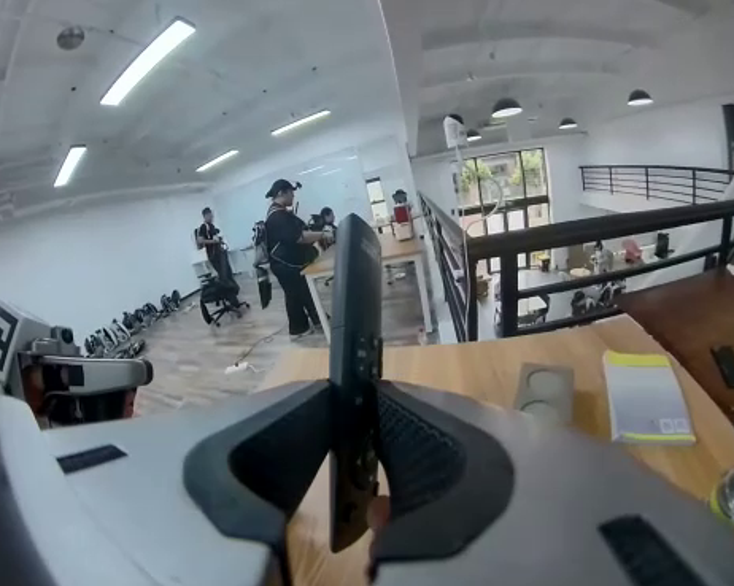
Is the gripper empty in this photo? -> No, it is not.
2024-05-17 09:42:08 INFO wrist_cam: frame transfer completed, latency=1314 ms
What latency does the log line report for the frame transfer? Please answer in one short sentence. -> The reported latency is 1314 ms.
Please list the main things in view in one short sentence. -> In view are a black remote control, a gripper, wooden tables, a black railing, several people, an office chair, ceiling lights and large windows.
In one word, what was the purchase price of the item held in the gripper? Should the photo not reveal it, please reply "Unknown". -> Unknown
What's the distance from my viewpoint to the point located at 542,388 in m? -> 0.42
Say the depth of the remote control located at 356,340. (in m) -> 0.11
